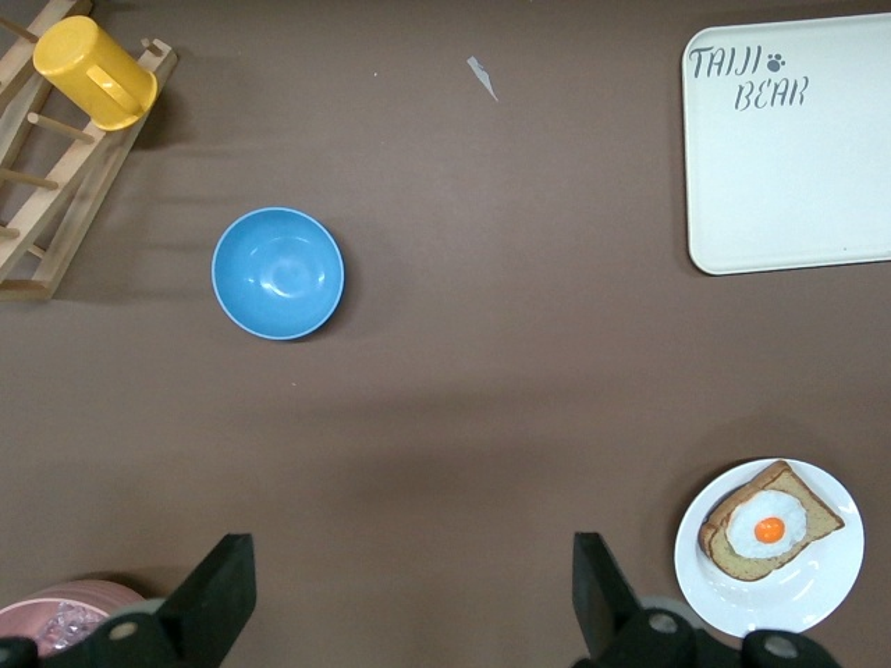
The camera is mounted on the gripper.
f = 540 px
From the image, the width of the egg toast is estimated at 0.136 m.
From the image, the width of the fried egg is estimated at 0.089 m.
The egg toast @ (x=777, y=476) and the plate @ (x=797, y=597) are 0.174 m apart.
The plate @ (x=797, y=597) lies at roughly 0.644 m from the camera.
